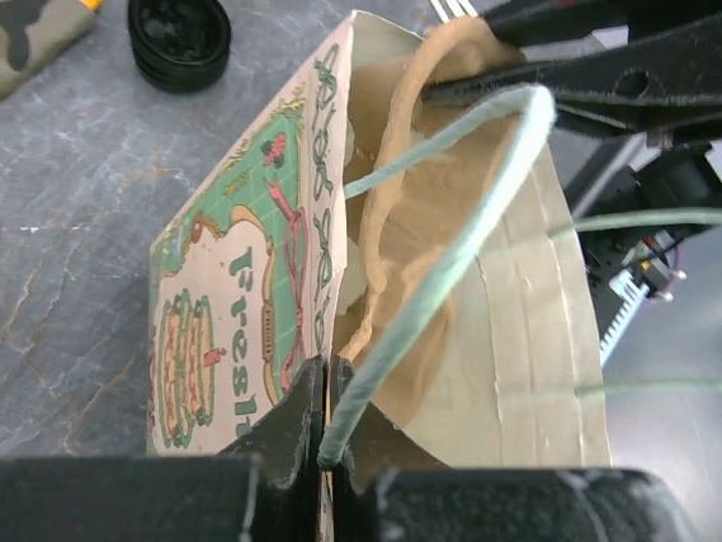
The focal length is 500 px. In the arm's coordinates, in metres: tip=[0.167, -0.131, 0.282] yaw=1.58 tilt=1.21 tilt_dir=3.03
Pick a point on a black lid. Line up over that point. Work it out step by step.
Black lid: pixel (180, 37)
Spot straight below the gripper: (235, 430)
Error right in the image ≈ -0.072 m
Error up in the image ≈ 0.343 m
Image right, in the arm's axes = (cos(yaw), sin(yaw)) = (cos(1.58), sin(1.58)) = (-0.009, 1.000)
Image up, in the arm's axes = (-sin(yaw), cos(yaw)) = (-1.000, -0.009)
Move = error right × image right + error up × image up = -0.072 × (-0.009, 1.000) + 0.343 × (-1.000, -0.009) = (-0.342, -0.075) m
Target = tip + move = (0.167, -0.131) + (-0.342, -0.075) = (-0.175, -0.206) m
Distance to move = √((-0.342)² + (-0.075)²) = 0.350 m
Already lined up (within 0.02 m)? 0.350 ≥ 0.02, so no
